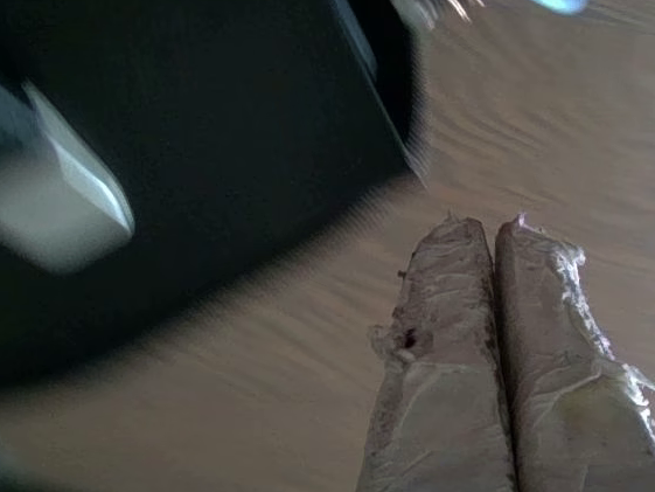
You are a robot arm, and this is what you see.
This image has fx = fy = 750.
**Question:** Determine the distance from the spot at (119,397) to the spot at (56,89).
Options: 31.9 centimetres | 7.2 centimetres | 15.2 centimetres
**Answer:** 31.9 centimetres

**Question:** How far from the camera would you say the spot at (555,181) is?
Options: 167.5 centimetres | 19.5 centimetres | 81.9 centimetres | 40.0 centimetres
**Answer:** 40.0 centimetres

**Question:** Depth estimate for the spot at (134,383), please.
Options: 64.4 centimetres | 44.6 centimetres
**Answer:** 44.6 centimetres

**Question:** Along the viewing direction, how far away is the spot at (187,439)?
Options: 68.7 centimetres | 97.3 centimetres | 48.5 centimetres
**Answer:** 48.5 centimetres

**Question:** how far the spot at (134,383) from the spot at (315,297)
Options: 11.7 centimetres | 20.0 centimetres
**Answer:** 11.7 centimetres

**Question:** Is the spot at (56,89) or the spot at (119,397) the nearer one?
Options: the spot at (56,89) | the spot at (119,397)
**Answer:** the spot at (56,89)

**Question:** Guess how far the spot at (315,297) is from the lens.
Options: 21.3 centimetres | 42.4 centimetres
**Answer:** 42.4 centimetres

